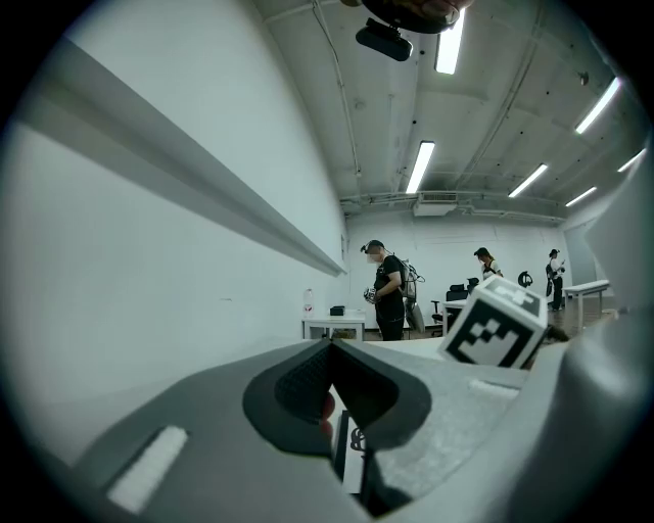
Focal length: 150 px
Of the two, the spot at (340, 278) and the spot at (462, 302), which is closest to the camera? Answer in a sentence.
The spot at (462, 302) is the nearer one.
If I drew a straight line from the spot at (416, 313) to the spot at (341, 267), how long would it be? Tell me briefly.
roughly 1.60 m
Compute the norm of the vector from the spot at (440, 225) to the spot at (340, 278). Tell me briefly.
roughly 2.88 m
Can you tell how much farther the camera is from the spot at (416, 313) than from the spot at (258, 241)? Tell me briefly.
Looks like 0.52 m.
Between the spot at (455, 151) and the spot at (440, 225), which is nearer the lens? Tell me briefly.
Going with the spot at (455, 151).
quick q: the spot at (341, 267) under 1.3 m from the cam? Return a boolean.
false
